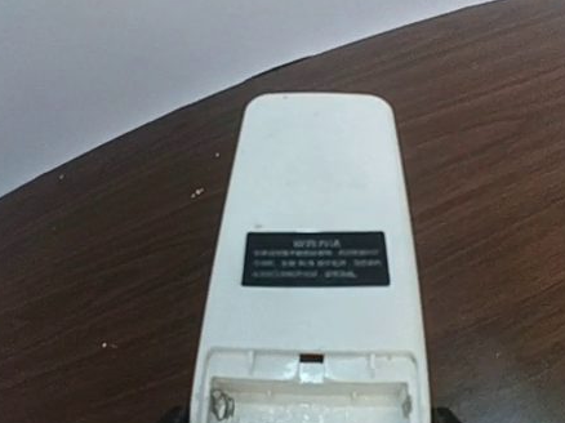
Question: Going by depth from the camera, is the point at (3, 333) the nearer one relative to the remote control at (312, 272)?
Answer: nope

Question: From where this photo was taken, how far away is the point at (265, 265)? Report lengths in centimeters.
Answer: 10.9 cm

Question: The point at (137, 41) — depth? Report lengths in centimeters.
Answer: 44.2 cm

Question: Find out if the point at (45, 154) is farther than 120 cm from the camera
Answer: nope

Question: Compared with the point at (84, 145), is the point at (161, 248) closer to the camera?
Answer: yep

